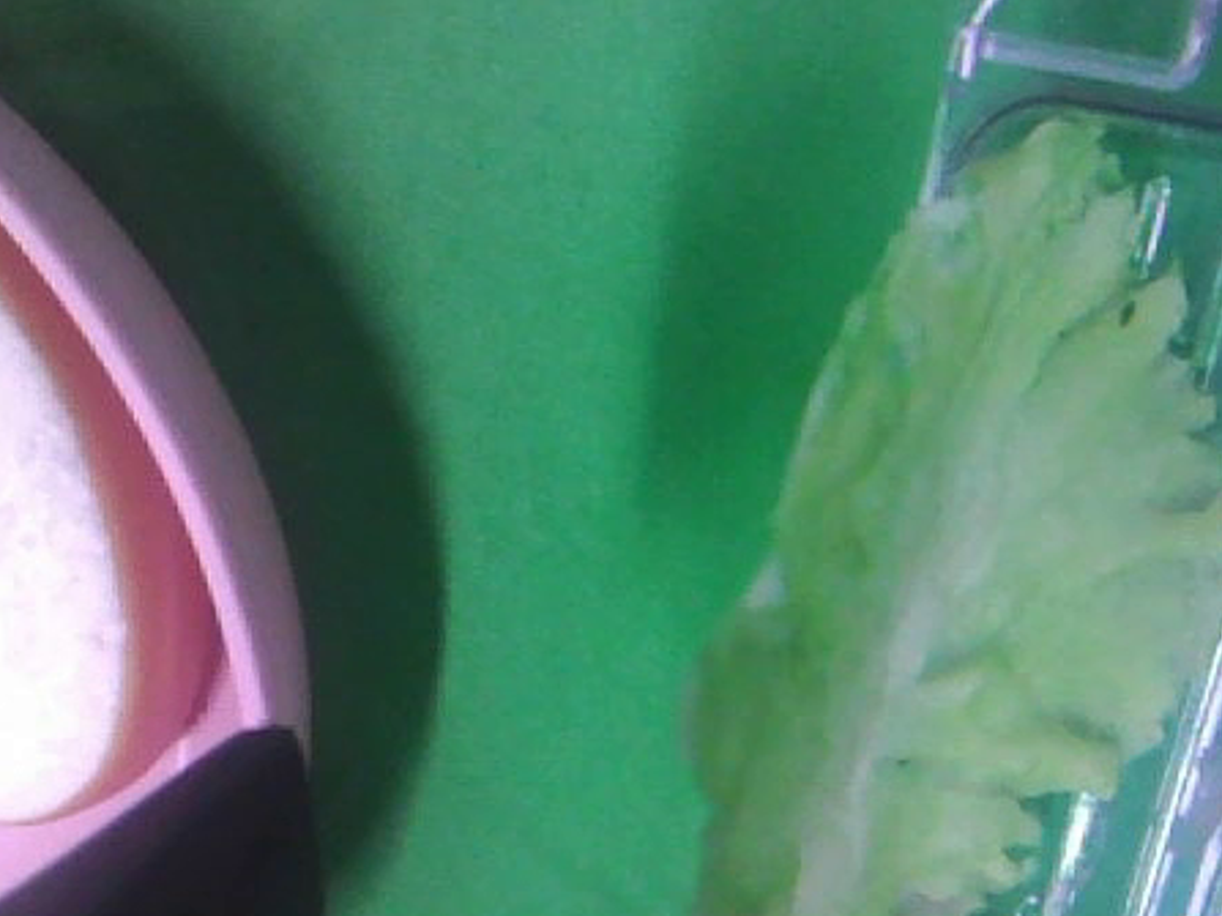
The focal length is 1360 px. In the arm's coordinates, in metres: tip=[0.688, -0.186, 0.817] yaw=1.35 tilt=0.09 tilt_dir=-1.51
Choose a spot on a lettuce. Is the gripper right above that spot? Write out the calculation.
Lettuce: at (977, 619)
Spot straight below the gripper: (781, 805)
Error right in the image ~ 0.021 m
Error up in the image ~ -0.008 m (measured parallel to the ground, though from here the point appears above the landing spot)
Image right, in the arm's axes = (cos(yaw), sin(yaw)) = (cos(1.35), sin(1.35)) = (0.219, 0.976)
Image up, in the arm's axes = (-sin(yaw), cos(yaw)) = (-0.976, 0.219)
Move = error right * image right + error up * image up = 0.021 * (0.219, 0.976) + (-0.008) * (-0.976, 0.219) = (0.012, 0.019) m
New position = tip + move = (0.688, -0.186) + (0.012, 0.019) = (0.700, -0.167) m
Length of the move = sqrt(0.012**2 + 0.019**2) = 0.022 m
Lined up (within 0.02 m)? 0.022 >= 0.02, so no
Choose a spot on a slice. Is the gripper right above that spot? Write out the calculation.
Slice: at (58, 619)
Spot straight below the gripper: (781, 805)
Error right in the image ~ -0.094 m
Error up in the image ~ -0.012 m (measured parallel to the ground, though from here the point appears above the landing spot)
Image right, in the arm's axes = (cos(yaw), sin(yaw)) = (cos(1.35), sin(1.35)) = (0.219, 0.976)
Image up, in the arm's axes = (-sin(yaw), cos(yaw)) = (-0.976, 0.219)
Move = error right * image right + error up * image up = -0.094 * (0.219, 0.976) + (-0.012) * (-0.976, 0.219) = (-0.009, -0.094) m
New position = tip + move = (0.688, -0.186) + (-0.009, -0.094) = (0.679, -0.280) m
Length of the move = sqrt((-0.009)**2 + (-0.094)**2) = 0.094 m
Lined up (within 0.02 m)? 0.094 >= 0.02, so no
